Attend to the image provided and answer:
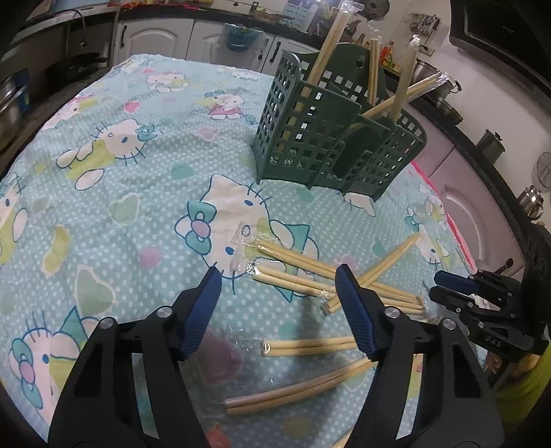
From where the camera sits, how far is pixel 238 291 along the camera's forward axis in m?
0.132

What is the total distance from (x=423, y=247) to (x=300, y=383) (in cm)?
24.5

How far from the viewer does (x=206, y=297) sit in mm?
92

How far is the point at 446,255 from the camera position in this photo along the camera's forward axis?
0.865ft

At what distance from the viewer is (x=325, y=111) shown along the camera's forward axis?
15.6 cm

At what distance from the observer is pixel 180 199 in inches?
6.23

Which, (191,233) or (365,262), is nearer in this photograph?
(191,233)

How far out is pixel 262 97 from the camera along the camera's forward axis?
1.166 ft

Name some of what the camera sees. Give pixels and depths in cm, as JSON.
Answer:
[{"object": "dark green slotted caddy", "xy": [338, 137], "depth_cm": 18.0}]

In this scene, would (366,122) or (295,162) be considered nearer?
(366,122)

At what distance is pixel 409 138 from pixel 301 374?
24.3 centimetres

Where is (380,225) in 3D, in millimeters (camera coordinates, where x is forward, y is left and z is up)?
(235, -127, -6)

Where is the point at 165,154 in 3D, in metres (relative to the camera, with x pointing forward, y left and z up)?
(0.182, 0.108, 0.064)

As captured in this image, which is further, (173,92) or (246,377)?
(173,92)

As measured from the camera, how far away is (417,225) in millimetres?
273

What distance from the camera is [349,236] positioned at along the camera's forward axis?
0.665ft

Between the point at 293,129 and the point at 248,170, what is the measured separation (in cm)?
6.6

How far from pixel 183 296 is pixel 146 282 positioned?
47 millimetres
